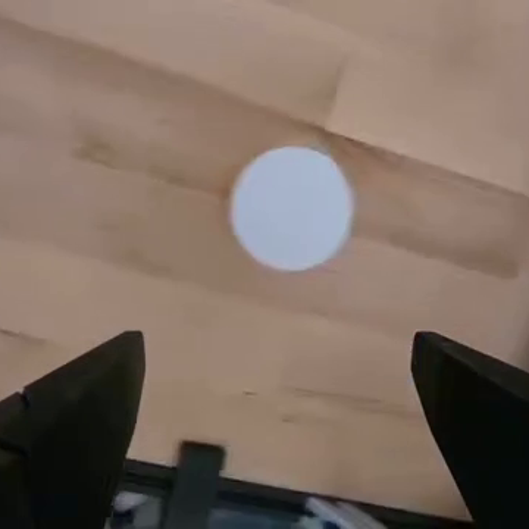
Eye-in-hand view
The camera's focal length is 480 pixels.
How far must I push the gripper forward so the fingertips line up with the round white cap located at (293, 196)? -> 7.1 cm
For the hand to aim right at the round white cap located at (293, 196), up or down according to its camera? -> up
